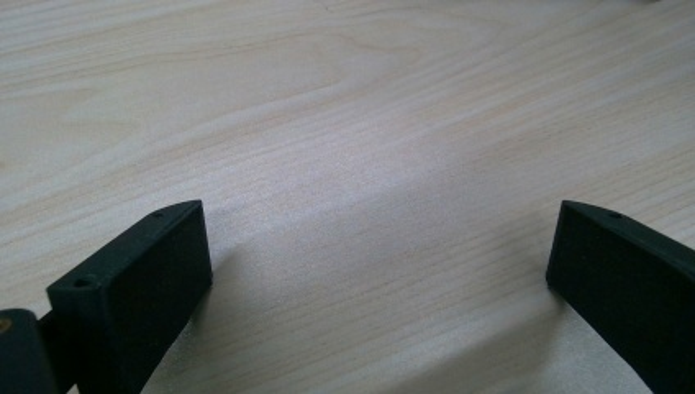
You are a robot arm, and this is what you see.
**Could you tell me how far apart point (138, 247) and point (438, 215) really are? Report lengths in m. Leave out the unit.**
0.087

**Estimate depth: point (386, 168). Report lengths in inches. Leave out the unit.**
5.0

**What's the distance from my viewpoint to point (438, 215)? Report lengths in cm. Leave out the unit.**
11.9

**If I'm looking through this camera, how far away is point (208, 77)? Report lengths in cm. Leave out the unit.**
14.7

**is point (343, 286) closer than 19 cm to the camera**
yes

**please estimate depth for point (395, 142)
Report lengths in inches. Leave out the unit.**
5.3

